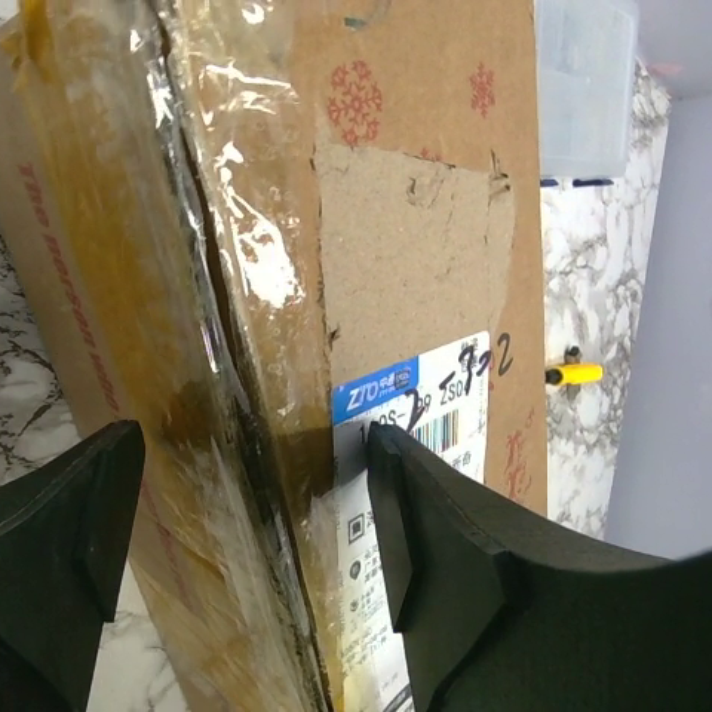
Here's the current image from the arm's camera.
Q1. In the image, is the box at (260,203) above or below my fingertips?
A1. above

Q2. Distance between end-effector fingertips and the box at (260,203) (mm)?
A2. 61 millimetres

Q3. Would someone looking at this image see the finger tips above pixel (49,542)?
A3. yes

